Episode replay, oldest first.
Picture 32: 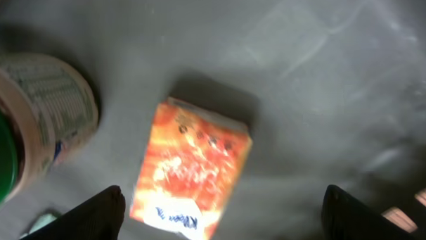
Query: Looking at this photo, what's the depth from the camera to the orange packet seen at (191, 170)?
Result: Around 12.6 centimetres.
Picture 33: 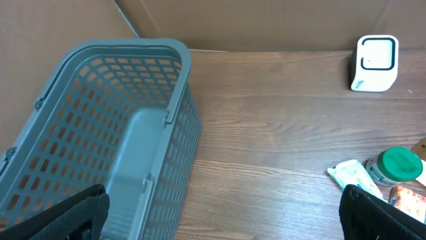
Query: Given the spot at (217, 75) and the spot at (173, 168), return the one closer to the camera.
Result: The spot at (173, 168).
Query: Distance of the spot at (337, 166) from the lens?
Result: Around 50.3 centimetres.
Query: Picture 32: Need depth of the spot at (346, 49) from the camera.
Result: Around 12.7 centimetres.
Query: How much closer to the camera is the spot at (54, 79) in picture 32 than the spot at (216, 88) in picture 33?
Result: 56.8 centimetres.
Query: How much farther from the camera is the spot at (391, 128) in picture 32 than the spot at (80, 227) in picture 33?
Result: 5.8 centimetres.
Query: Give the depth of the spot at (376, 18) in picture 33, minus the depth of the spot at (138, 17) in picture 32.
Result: 41.4 centimetres.
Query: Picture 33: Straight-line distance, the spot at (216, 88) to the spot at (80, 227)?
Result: Around 62.6 centimetres.
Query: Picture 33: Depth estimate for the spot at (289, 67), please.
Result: Around 66.2 centimetres.
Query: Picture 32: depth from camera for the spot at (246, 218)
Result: Around 16.3 centimetres.
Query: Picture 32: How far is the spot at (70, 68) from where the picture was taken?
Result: Around 13.7 centimetres.
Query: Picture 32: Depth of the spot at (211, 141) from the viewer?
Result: Around 12.1 centimetres.
